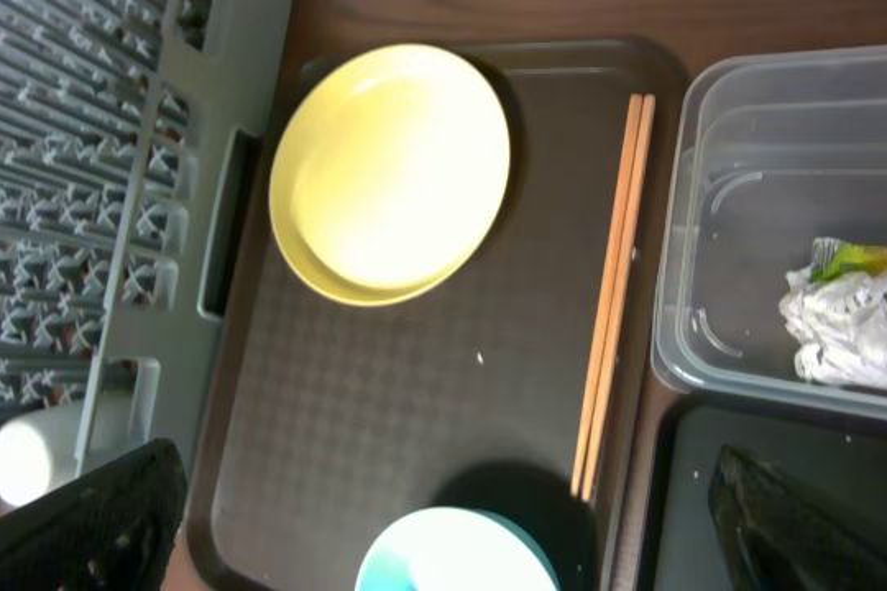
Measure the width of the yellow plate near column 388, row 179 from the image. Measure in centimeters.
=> I'd say 18.5cm.
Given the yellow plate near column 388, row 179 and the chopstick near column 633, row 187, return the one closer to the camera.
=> That's the chopstick.
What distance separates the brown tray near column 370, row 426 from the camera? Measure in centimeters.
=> I'd estimate 36.1cm.
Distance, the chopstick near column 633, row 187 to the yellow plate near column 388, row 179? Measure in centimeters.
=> Best guess: 16.7cm.
